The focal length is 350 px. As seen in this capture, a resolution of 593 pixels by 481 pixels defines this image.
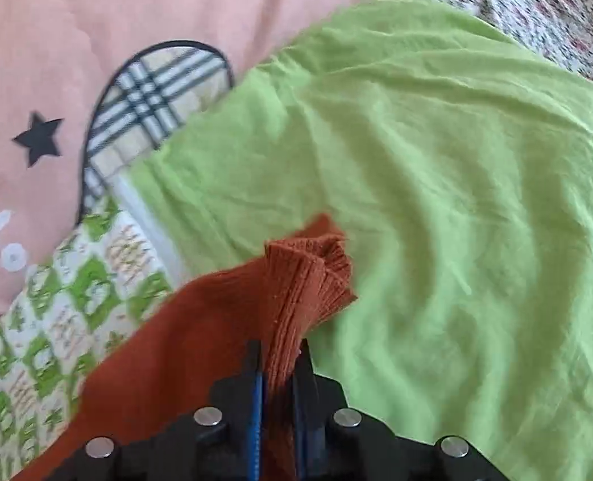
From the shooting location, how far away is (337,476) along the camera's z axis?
66mm

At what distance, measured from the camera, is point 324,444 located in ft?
0.241

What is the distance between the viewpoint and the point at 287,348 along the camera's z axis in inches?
4.05

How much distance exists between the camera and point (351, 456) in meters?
0.070

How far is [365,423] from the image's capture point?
2.95 inches

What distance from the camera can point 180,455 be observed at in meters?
0.062

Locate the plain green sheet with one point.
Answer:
(476,199)

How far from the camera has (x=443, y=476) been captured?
0.059 meters

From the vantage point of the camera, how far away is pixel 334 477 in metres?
0.066
